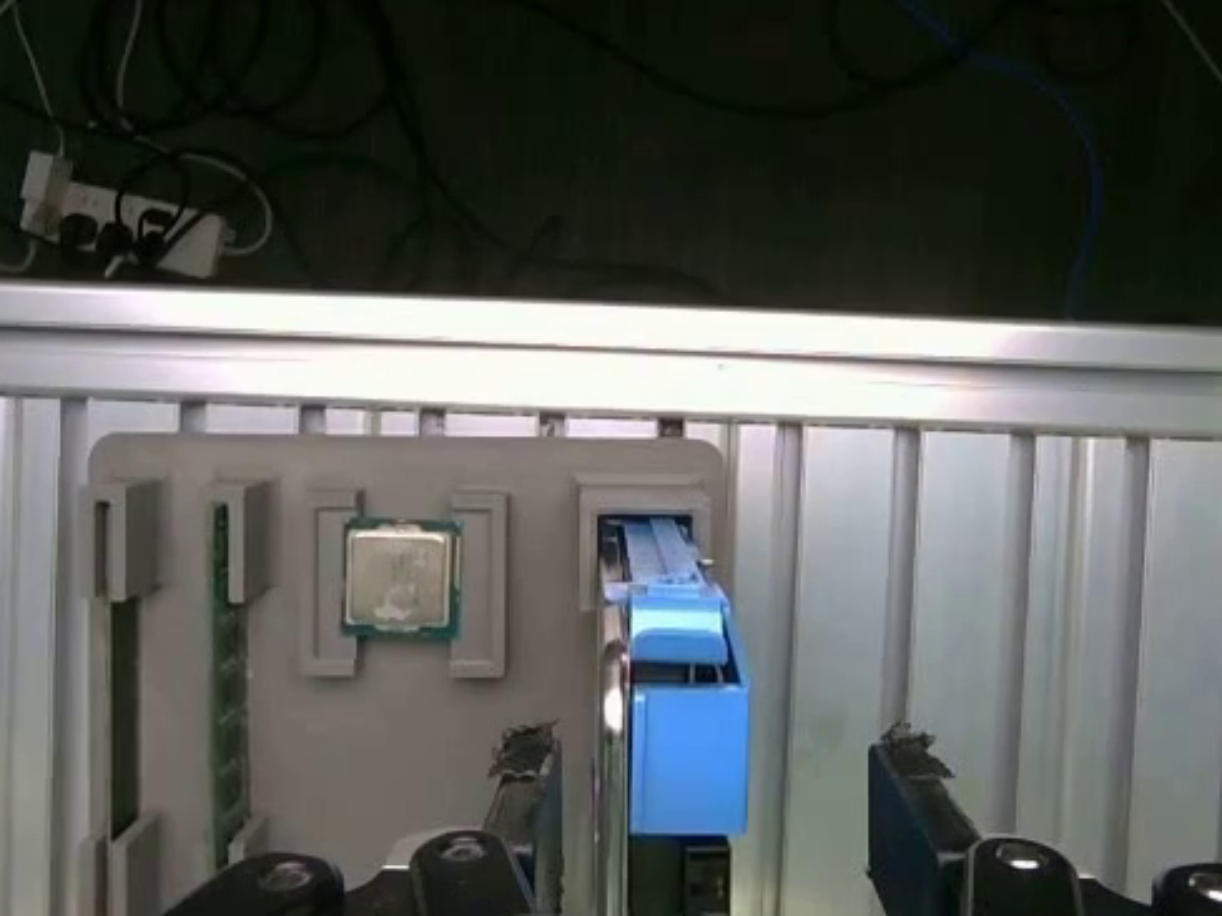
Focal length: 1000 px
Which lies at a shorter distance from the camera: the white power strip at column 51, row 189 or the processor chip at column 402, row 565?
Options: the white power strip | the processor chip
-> the processor chip
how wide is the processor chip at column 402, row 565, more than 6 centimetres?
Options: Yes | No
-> No
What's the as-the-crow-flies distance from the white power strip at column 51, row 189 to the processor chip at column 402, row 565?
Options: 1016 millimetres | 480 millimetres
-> 1016 millimetres
